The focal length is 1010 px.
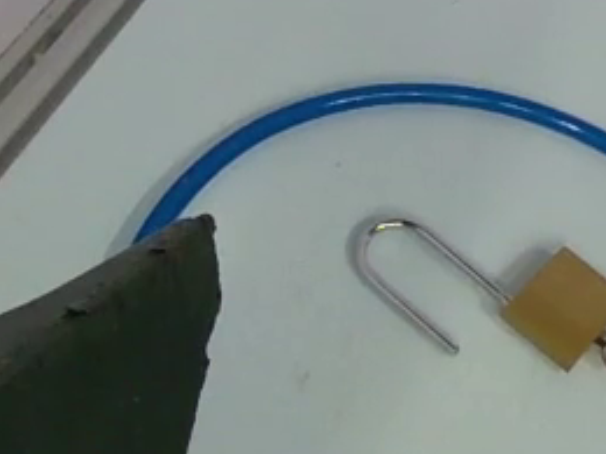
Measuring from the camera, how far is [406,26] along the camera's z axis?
0.62 m

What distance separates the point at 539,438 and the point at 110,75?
29.5 cm

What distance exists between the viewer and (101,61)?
0.57 metres

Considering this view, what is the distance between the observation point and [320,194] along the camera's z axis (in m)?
0.54

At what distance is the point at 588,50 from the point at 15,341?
0.59 metres

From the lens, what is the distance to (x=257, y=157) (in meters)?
0.55

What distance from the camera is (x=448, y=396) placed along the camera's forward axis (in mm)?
485

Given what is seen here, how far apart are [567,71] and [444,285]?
0.19m

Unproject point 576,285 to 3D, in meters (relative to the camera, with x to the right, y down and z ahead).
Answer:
(0.142, 0.031, 0.511)

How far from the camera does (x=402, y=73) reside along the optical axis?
23.58 inches

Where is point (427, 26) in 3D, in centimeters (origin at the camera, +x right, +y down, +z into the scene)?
(7.8, -12.6, 62.5)

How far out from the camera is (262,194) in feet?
1.75

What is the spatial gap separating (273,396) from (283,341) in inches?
1.09

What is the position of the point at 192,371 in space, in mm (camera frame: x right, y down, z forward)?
(-14, 20, 148)

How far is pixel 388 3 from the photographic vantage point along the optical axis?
24.91 inches

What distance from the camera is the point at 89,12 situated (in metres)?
0.61
